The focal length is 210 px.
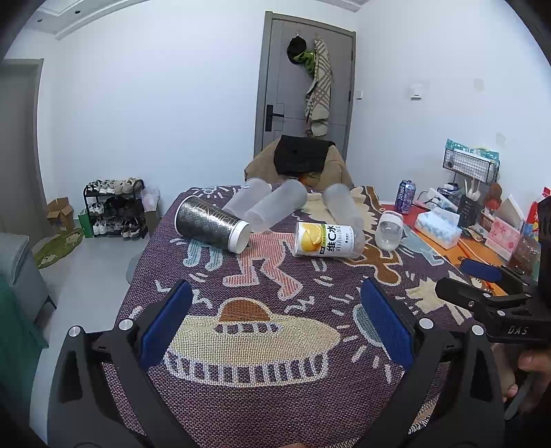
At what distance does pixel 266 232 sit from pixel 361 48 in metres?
2.009

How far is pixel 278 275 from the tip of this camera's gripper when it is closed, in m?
0.220

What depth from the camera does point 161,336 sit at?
0.072 metres

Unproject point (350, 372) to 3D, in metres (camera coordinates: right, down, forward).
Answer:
(0.087, 0.176, 0.188)

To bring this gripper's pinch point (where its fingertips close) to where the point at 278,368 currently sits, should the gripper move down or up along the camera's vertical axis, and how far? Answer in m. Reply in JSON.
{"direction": "down", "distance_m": 0.129}

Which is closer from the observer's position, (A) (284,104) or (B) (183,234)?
(B) (183,234)

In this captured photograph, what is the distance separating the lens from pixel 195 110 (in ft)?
4.942

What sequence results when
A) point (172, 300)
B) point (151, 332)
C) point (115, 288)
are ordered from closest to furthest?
point (151, 332)
point (172, 300)
point (115, 288)

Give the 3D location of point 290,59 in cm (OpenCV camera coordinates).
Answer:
(12.6, -138.3, 143.3)

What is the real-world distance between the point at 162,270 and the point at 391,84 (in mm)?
1720

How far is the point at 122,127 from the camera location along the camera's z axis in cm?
138.0

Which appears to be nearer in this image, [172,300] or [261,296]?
[172,300]

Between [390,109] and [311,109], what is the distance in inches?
25.60

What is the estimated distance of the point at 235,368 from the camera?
0.189m

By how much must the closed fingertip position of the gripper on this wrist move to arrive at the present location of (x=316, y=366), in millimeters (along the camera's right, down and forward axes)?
(47, 131, 67)

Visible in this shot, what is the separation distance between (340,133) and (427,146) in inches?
39.07

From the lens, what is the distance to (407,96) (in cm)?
102.8

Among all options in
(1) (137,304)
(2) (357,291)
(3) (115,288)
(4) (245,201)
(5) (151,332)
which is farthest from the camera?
(3) (115,288)

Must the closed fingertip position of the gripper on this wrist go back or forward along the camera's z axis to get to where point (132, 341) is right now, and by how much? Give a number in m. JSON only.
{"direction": "back", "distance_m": 0.073}

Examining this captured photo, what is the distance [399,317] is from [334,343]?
7.61 inches

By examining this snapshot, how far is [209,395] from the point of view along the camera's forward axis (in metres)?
0.154

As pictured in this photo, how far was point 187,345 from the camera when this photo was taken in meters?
0.203

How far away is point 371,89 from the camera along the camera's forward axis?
4.535 ft

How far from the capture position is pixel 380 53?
1146 mm

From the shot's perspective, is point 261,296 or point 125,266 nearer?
point 261,296

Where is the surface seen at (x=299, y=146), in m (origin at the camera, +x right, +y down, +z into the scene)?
(0.129, -0.402, 1.106)

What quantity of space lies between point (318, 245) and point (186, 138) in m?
1.663
